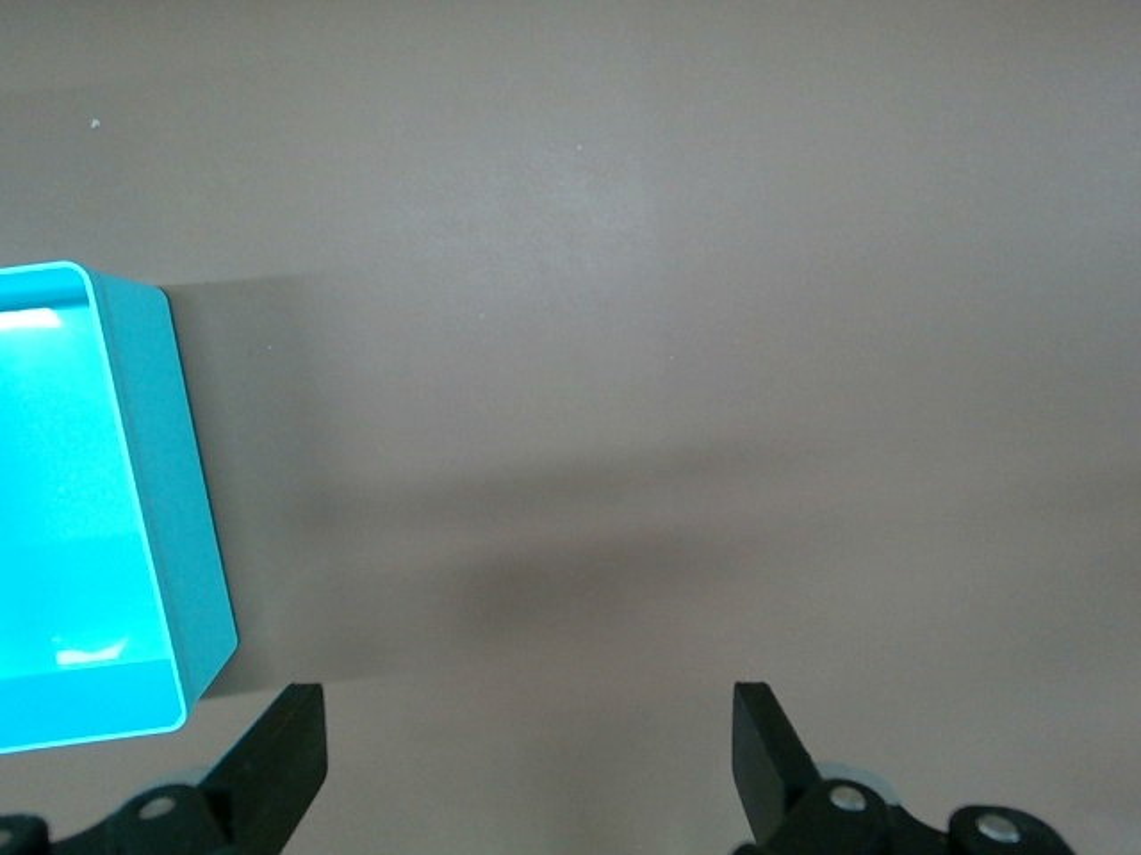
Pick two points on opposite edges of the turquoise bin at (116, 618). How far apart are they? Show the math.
Real size ≈ 32.2 cm
Edges: (118, 280), (118, 736)
Size in pixels = 736 - 280 = 456 px
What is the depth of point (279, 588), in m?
0.568
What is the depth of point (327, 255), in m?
0.522
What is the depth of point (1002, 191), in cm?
52.3
